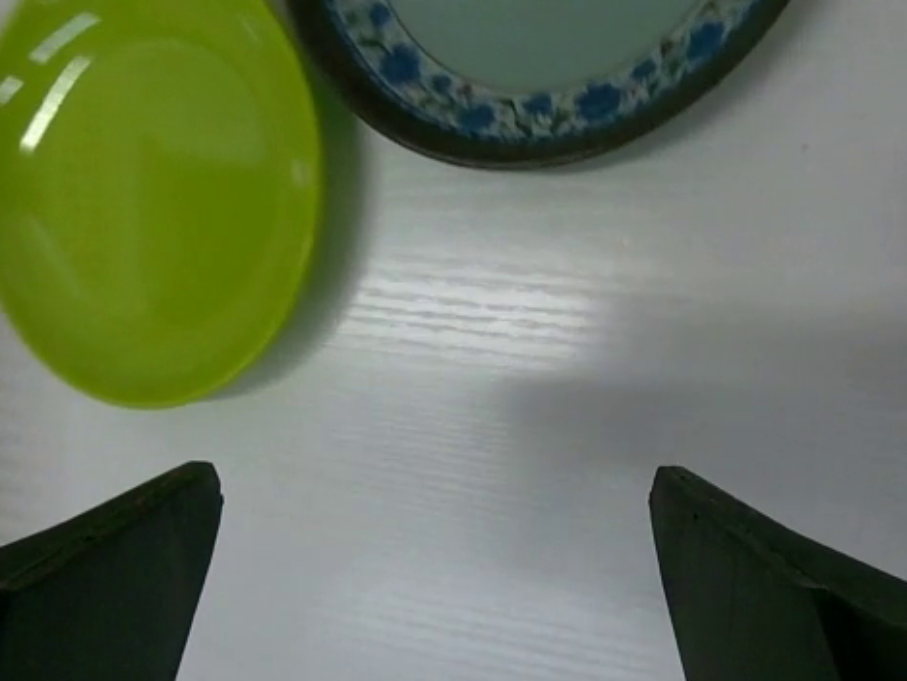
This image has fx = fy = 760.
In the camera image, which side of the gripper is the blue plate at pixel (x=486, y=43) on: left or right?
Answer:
right
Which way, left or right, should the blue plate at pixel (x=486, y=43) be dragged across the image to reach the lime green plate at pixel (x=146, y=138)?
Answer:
left
